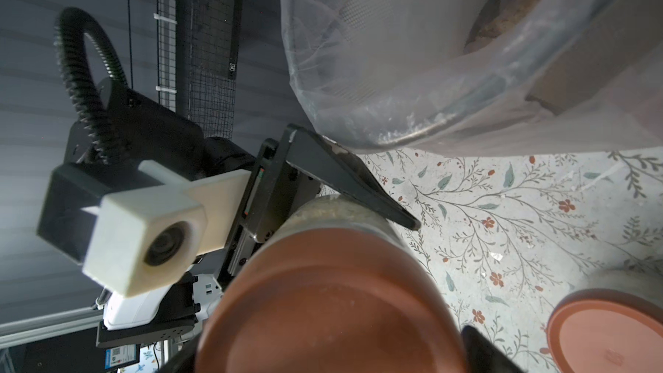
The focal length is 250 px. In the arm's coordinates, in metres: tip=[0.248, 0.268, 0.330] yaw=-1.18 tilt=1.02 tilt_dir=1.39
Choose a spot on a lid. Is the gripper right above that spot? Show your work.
Lid: at (332, 341)
Spot straight below the gripper: (344, 340)
Gap right in the image: about 0.021 m (measured in the arm's xy plane; from this camera angle, the point appears left of the landing spot)
Gap up in the image: about 0.014 m
Image right, in the arm's axes = (cos(yaw), sin(yaw)) = (cos(-1.18), sin(-1.18)) = (0.381, -0.925)
Image up, in the arm's axes = (-sin(yaw), cos(yaw)) = (0.925, 0.381)
Move = gap right * image right + gap up * image up = 0.021 * (0.381, -0.925) + 0.014 * (0.925, 0.381) = (0.021, -0.014) m
New position = tip + move = (0.248, 0.268) + (0.021, -0.014) = (0.269, 0.254) m
Distance to move = sqrt(0.021^2 + (-0.014)^2) = 0.025 m
Lined up (within 0.02 m)? 0.025 >= 0.02, so no
